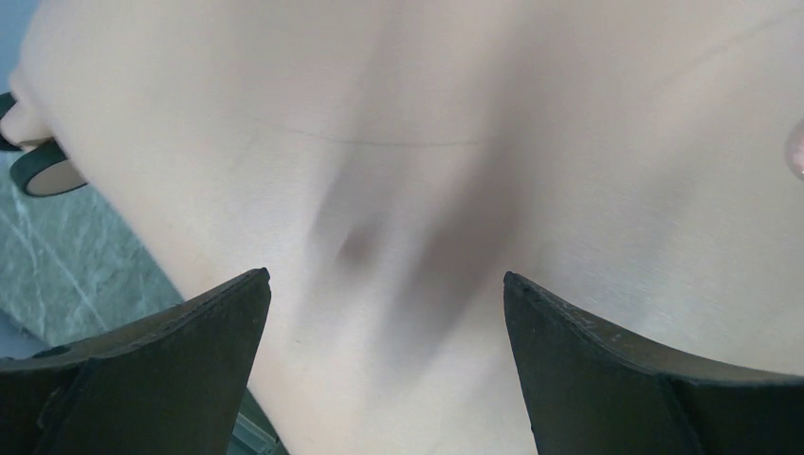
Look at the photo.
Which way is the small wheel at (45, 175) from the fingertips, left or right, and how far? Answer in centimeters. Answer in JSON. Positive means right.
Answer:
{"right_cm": -21.4}
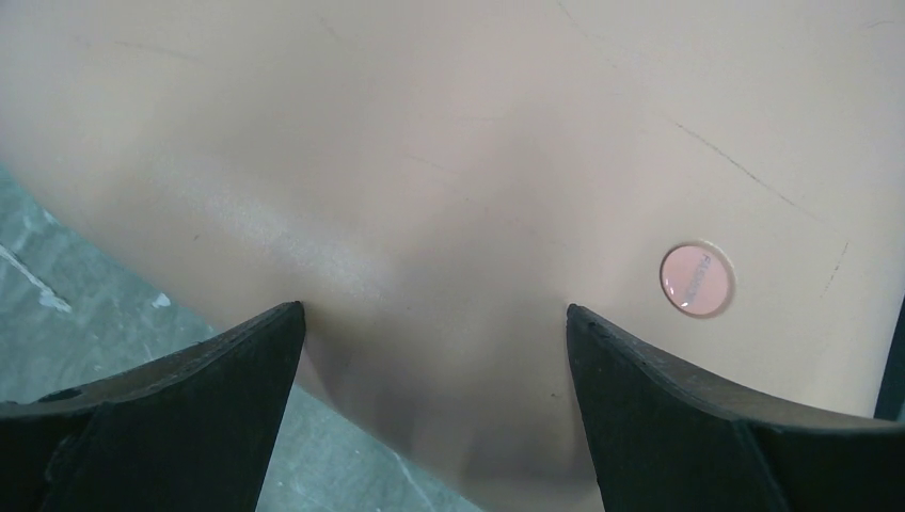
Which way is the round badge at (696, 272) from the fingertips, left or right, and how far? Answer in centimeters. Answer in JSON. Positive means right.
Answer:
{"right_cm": 9.1}
